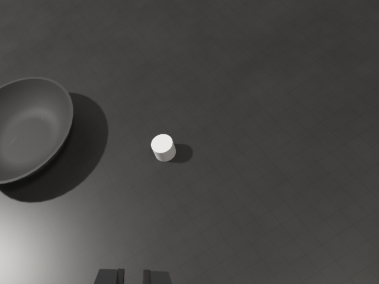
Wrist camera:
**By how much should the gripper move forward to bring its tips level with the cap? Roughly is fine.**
Approx. 26 cm.

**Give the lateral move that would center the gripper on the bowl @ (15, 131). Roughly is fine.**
It comes to 15 cm to the left.

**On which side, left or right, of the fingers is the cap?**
Right for the cap.

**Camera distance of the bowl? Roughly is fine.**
Roughly 49 cm.

